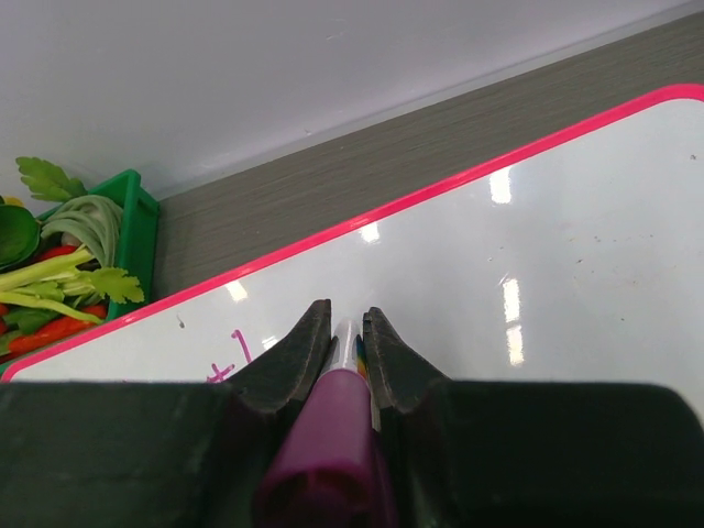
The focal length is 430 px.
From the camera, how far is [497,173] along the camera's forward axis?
191 millimetres

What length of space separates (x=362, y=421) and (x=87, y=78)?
0.571m

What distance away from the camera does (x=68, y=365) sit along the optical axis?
257mm

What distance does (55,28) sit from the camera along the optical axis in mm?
438

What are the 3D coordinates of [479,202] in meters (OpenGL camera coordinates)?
(0.057, 0.027, -0.194)

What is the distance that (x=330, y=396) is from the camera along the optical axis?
3.10 inches

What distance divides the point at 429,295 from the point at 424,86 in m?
0.397

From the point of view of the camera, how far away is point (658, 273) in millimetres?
181

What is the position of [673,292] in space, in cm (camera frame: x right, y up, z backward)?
(13.5, -1.2, -18.0)

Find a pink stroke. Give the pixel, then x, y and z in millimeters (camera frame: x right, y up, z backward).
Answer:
(243, 344), at (-59, -43, -229)

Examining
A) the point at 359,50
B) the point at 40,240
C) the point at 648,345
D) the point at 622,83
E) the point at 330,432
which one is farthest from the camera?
the point at 40,240

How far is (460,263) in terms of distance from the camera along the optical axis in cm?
19.9

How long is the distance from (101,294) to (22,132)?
275 mm

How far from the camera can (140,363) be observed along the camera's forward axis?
0.246 m

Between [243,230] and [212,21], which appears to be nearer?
[212,21]

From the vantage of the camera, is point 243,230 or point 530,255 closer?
point 530,255

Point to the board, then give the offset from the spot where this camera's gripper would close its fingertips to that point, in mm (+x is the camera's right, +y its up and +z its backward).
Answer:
(528, 253), offset (81, 23, -43)

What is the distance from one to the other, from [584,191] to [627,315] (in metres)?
0.056

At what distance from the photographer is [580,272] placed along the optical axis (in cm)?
18.8

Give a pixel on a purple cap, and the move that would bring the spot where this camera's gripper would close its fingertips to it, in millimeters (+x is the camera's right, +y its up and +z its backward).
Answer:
[330,440], offset (-1, -8, 87)
